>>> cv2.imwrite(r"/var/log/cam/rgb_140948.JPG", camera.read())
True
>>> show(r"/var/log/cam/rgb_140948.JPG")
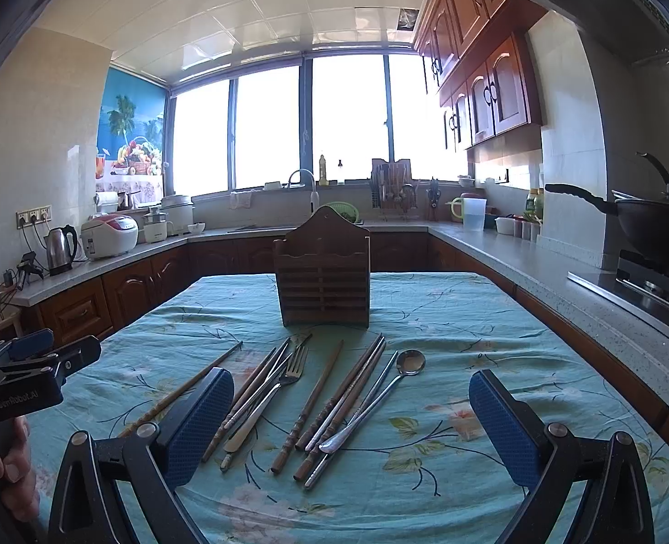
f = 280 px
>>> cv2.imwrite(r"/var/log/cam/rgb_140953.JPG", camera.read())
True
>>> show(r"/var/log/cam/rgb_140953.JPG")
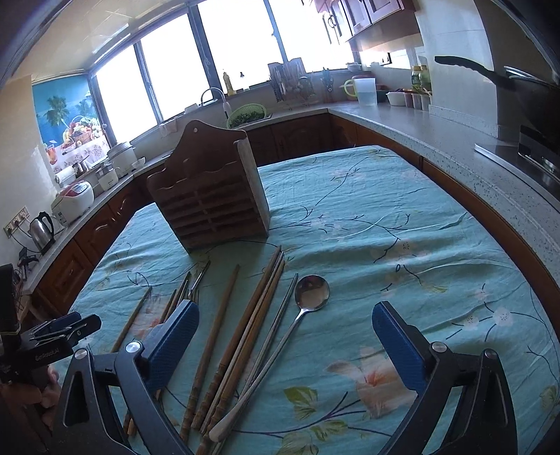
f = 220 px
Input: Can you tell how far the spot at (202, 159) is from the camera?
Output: The depth is 267mm.
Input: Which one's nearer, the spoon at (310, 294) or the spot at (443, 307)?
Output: Pretty sure it's the spot at (443, 307).
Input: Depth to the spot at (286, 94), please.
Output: The camera is 1222mm from the spot at (286, 94).
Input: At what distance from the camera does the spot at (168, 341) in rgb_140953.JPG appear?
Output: 73mm from the camera.
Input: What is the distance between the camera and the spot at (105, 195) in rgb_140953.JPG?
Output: It's roughly 976mm from the lens.
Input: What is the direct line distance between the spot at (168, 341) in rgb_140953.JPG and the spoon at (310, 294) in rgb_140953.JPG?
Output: Straight line: 143mm.
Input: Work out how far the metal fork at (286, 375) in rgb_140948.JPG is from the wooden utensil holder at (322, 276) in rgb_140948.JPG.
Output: ~153mm
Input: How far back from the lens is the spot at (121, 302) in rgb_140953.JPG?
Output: It's roughly 248mm from the lens.
